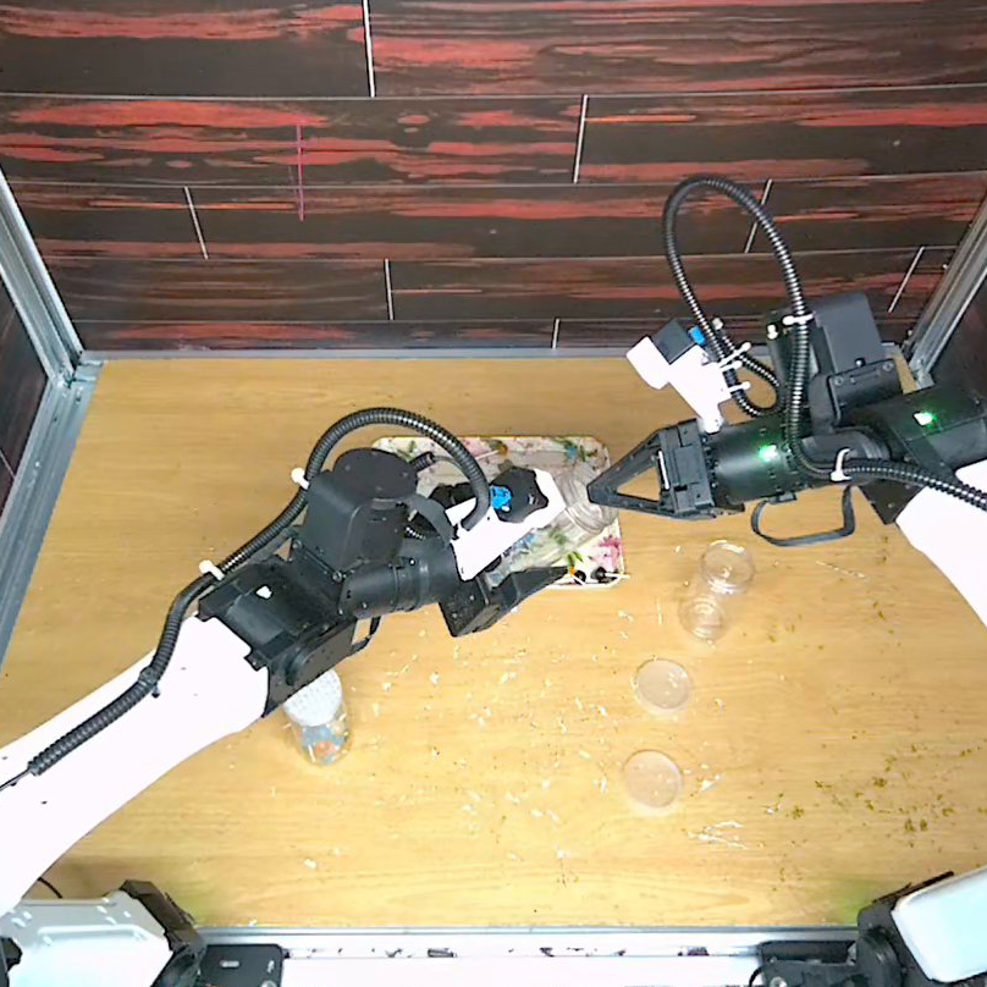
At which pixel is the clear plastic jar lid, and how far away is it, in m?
(665, 688), 0.924 m
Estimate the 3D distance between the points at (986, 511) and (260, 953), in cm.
66.4
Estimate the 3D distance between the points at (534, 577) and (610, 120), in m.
0.550
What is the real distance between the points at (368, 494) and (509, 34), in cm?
56.1
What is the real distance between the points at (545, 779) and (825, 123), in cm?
75.4
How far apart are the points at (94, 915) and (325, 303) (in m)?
0.765
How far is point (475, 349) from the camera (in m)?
1.239
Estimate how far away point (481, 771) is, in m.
0.874
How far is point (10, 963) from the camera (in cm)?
46.6
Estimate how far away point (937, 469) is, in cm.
49.7
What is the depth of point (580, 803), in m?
0.852
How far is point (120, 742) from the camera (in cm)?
47.2
